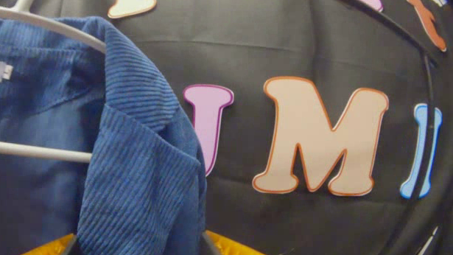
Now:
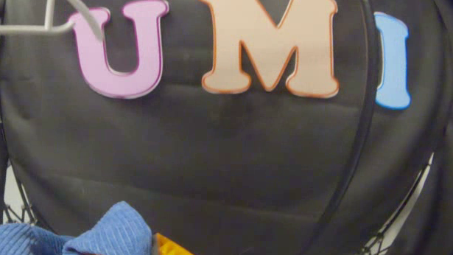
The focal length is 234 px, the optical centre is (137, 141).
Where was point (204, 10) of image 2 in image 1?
[268, 107]
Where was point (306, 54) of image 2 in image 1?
[353, 157]
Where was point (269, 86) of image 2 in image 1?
[313, 187]
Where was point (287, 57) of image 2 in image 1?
[335, 160]
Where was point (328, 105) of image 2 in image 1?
[361, 201]
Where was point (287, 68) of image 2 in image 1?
[333, 170]
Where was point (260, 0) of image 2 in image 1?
[322, 98]
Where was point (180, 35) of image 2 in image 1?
[239, 129]
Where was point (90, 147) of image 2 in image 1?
hidden
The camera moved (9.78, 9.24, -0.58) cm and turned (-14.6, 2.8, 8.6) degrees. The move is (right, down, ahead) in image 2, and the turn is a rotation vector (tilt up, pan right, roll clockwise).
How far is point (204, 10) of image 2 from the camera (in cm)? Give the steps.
In image 1: (268, 107)
Lens distortion: too large to triangulate
Depth ≈ 45.3 cm
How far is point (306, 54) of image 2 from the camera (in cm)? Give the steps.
In image 1: (353, 157)
Lens distortion: too large to triangulate
Depth ≈ 40.4 cm
